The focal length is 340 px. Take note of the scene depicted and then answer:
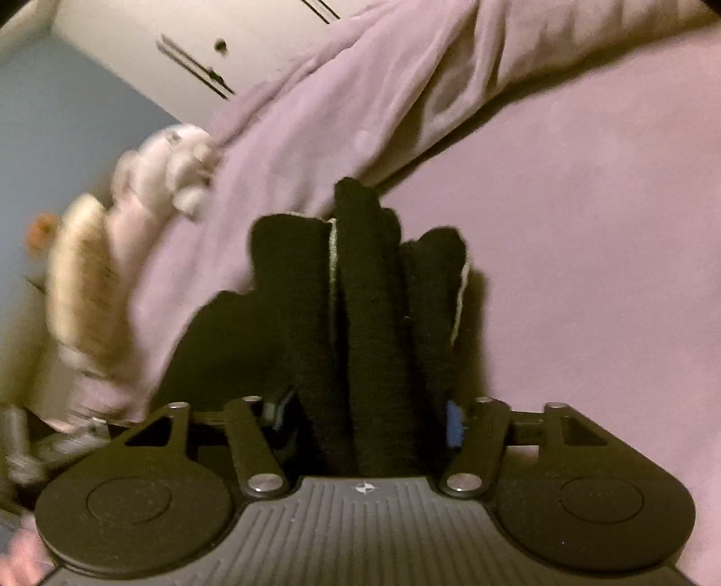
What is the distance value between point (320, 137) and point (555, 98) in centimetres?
25.3

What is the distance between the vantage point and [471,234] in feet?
0.761

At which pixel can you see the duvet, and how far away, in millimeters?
(360, 112), 317 millimeters

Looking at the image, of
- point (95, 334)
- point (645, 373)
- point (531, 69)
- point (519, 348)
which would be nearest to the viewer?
point (645, 373)

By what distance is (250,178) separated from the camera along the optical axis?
397 mm

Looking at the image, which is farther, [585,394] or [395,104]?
[395,104]

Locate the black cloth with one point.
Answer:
(360,315)

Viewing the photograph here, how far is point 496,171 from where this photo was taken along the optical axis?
0.249 m

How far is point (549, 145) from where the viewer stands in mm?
220

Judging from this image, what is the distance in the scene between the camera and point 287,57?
151.0 centimetres

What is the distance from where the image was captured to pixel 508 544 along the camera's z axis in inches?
1.58

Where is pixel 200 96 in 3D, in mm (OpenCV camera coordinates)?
(-1091, -1383, 1706)

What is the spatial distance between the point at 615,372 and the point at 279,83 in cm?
77.4

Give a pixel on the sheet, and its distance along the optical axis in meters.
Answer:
(586, 270), 0.157 meters

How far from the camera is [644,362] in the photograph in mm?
115

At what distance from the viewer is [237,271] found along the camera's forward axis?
430 mm

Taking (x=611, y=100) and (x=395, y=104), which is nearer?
(x=611, y=100)

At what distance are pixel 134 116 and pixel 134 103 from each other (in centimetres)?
13.1

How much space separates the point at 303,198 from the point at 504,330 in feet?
0.929

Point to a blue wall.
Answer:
[59, 121]

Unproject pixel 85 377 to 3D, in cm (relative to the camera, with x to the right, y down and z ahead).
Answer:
(-74.3, 18.7, 64.7)
